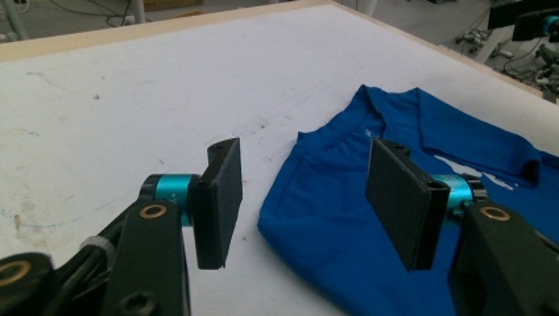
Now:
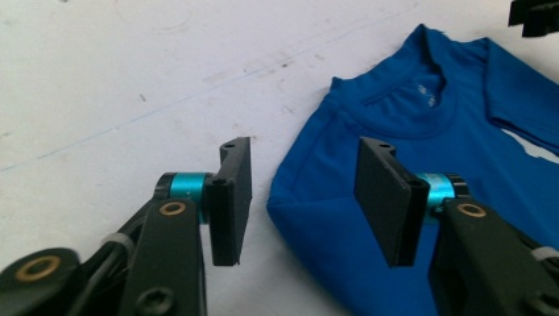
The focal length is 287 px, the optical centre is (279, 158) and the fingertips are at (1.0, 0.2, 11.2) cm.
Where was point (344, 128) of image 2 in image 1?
[310, 168]
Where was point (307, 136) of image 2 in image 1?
[283, 176]
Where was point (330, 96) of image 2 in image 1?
[297, 146]
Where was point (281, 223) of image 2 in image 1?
[270, 237]
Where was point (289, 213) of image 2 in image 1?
[277, 229]
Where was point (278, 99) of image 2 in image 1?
[260, 152]
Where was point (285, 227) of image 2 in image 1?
[275, 240]
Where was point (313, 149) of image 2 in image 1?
[288, 185]
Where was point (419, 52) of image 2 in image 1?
[365, 104]
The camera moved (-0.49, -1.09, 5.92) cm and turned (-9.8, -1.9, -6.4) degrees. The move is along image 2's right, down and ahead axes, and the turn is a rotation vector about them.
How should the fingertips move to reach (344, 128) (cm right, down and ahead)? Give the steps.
In image 1: (310, 168)
Lens distortion: small
Corrected for the turn = (310, 168) rotated by (9.8, 1.9, 6.4) degrees = (321, 123)
Parallax in x = 321 − 344 = -23 px
Pixels from centre = 321 − 279 = 42 px
Depth = (focal length × move right − pixels from centre × move ahead) / parallax = (287 × (-0.49) − 42 × 5.92) / (-23) = (-140.63 − 248.64) / (-23) = -389.27 / (-23) = 16.9 cm
Right of the camera = (x − centre x) × depth / focal length = (344 − 279) × 16.9 / 287 = 3.8 cm
Down from the camera = (y − centre y) × depth / focal length = (128 − 158) × 16.9 / 287 = -1.8 cm
From the fingertips = (right, down, depth) − fingertips = (3.8, -1.8, 16.9) − (1.0, 0.2, 11.2) = (2.8, -2.0, 5.7) cm
Between the fingers? no
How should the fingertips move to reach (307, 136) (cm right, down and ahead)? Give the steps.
In image 1: (283, 176)
Lens distortion: small
Corrected for the turn = (283, 176) rotated by (9.8, 1.9, 6.4) degrees = (293, 128)
Parallax in x = 293 − 307 = -14 px
Pixels from centre = 293 − 279 = 14 px
Depth = (focal length × move right − pixels from centre × move ahead) / parallax = (287 × (-0.49) − 14 × 5.92) / (-14) = (-140.63 − 82.88) / (-14) = -223.51 / (-14) = 16.0 cm
Right of the camera = (x − centre x) × depth / focal length = (307 − 279) × 16.0 / 287 = 1.6 cm
Down from the camera = (y − centre y) × depth / focal length = (136 − 158) × 16.0 / 287 = -1.2 cm
From the fingertips = (right, down, depth) − fingertips = (1.6, -1.2, 16.0) − (1.0, 0.2, 11.2) = (0.6, -1.4, 4.8) cm
Between the fingers? no
